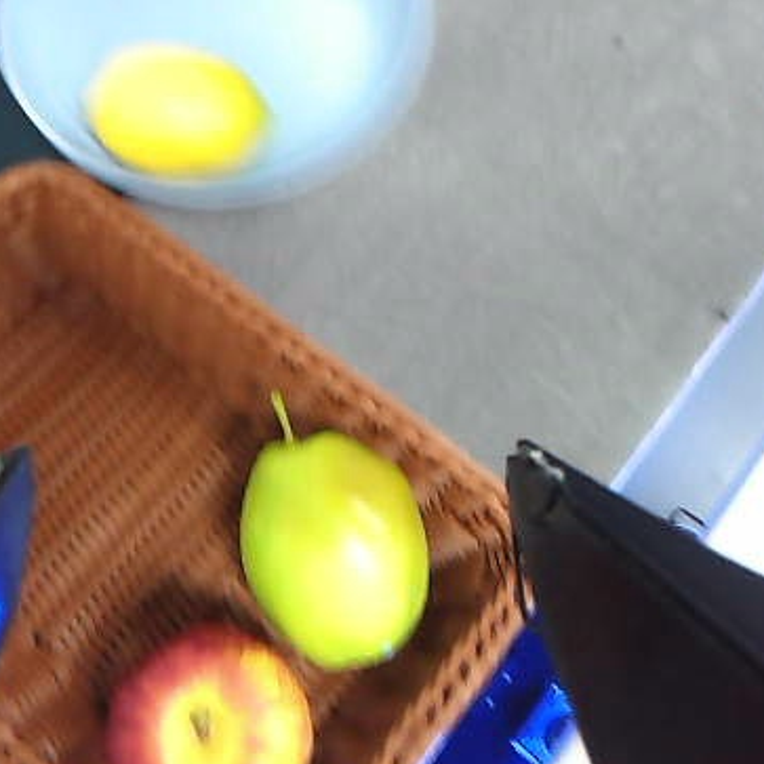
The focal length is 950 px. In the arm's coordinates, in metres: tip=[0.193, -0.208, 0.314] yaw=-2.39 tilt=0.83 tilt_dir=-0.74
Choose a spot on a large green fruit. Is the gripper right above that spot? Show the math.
Large green fruit: pixel (333, 529)
Where the gripper would land: (331, 662)
Offset right in the image ≈ 0.003 m
Offset up in the image ≈ 0.044 m
Image right, in the arm's axes = (cos(yaw), sin(yaw)) = (cos(-2.39), sin(-2.39)) = (-0.731, -0.683)
Image up, in the arm's axes = (-sin(yaw), cos(yaw)) = (0.683, -0.731)
Move = offset right · image right + offset up · image up = 0.003 · (-0.731, -0.683) + 0.044 · (0.683, -0.731) = (0.028, -0.034) m
Goal = tip + move = (0.193, -0.208) + (0.028, -0.034) = (0.221, -0.242) m
Length of the move = √(0.028² + (-0.034)²) = 0.044 m
Lined up (within 0.02 m)? 0.044 ≥ 0.02, so no
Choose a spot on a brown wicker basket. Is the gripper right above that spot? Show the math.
Brown wicker basket: pixel (53, 325)
Where the gripper would land: (331, 662)
Offset right in the image ≈ -0.133 m
Offset up in the image ≈ 0.160 m
Image right, in the arm's axes = (cos(yaw), sin(yaw)) = (cos(-2.39), sin(-2.39)) = (-0.731, -0.683)
Image up, in the arm's axes = (-sin(yaw), cos(yaw)) = (0.683, -0.731)
Move = offset right · image right + offset up · image up = -0.133 · (-0.731, -0.683) + 0.160 · (0.683, -0.731) = (0.207, -0.026) m
Goal = tip + move = (0.193, -0.208) + (0.207, -0.026) = (0.400, -0.234) m
Length of the move = √(0.207² + (-0.026)²) = 0.209 m
Lined up (within 0.02 m)? 0.209 ≥ 0.02, so no
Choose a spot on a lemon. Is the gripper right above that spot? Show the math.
Lemon: pixel (175, 112)
Where the gripper would land: (331, 662)
Offset right in the image ≈ -0.067 m
Offset up in the image ≈ 0.245 m
Image right, in the arm's axes = (cos(yaw), sin(yaw)) = (cos(-2.39), sin(-2.39)) = (-0.731, -0.683)
Image up, in the arm's axes = (-sin(yaw), cos(yaw)) = (0.683, -0.731)
Move = offset right · image right + offset up · image up = -0.067 · (-0.731, -0.683) + 0.245 · (0.683, -0.731) = (0.216, -0.133) m
Goal = tip + move = (0.193, -0.208) + (0.216, -0.133) = (0.409, -0.341) m
Length of the move = √(0.216² + (-0.133)²) = 0.254 m
Lined up (within 0.02 m)? 0.254 ≥ 0.02, so no
